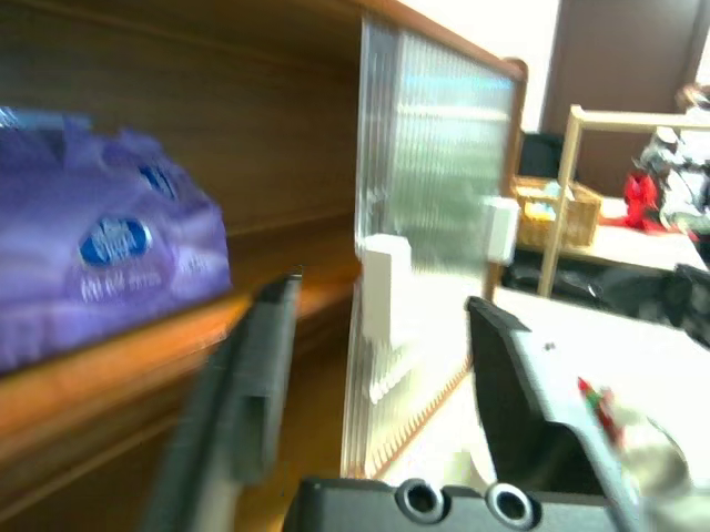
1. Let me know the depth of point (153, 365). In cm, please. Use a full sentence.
In camera coordinates, point (153, 365) has a depth of 15.0 centimetres.
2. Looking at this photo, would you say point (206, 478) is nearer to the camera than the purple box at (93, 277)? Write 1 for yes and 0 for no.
1
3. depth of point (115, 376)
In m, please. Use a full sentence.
In this image, the depth of point (115, 376) is roughly 0.143 metres.
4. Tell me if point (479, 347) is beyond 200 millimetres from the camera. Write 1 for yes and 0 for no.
0
